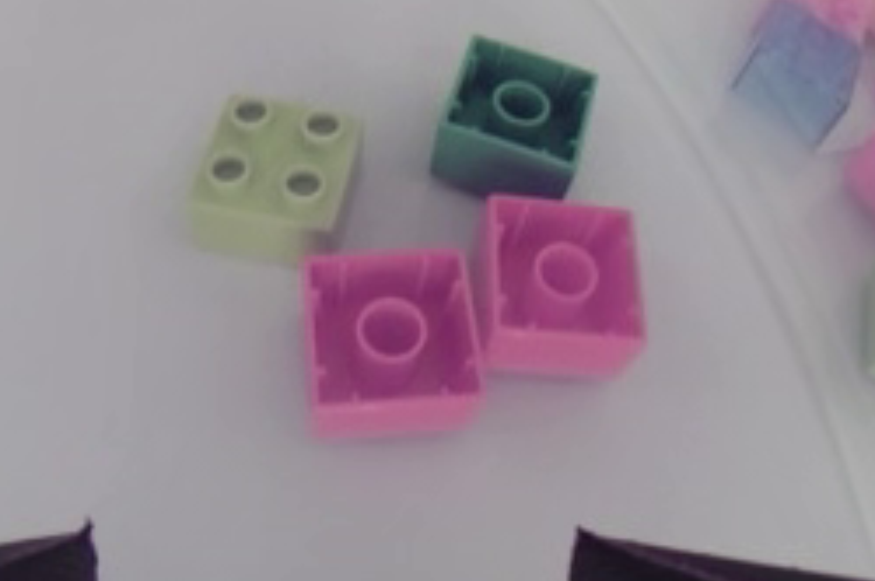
1. How far away from the viewer does the pink brick near (393, 369) sit, in cm? Roughly is fine. Answer in JSON.
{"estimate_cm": 15}
2. How much is the distance from the lime green brick near (271, 194) to the pink brick near (393, 369), in cm? Roughly is fine. Answer in JSON.
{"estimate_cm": 5}
3. Would you mind estimating how wide the pink brick near (393, 369) is, in cm? Roughly is fine. Answer in JSON.
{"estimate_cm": 3}
4. Before I do anything, I need to know how wide the lime green brick near (271, 194) is. Measure in cm. Roughly is fine. Answer in JSON.
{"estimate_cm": 3}
5. How far away from the viewer does the lime green brick near (271, 194) sit, in cm? Roughly is fine. Answer in JSON.
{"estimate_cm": 16}
